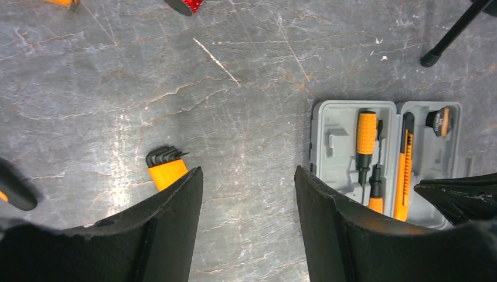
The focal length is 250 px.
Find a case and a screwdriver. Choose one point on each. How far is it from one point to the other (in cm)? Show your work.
Case: pixel (437, 161), depth ≈ 38.8 cm
Screwdriver: pixel (366, 124), depth ≈ 32.7 cm
Difference in the image plane ≈ 14.8 cm
Depth difference = 38.8 - 32.7 = 6.1 cm
Total distance = √(difference in the image plane² + depth difference²) = √(14.8² + 6.1²) = 16.0 cm
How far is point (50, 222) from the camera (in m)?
0.246
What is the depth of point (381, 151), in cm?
34.9
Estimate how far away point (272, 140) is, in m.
0.310
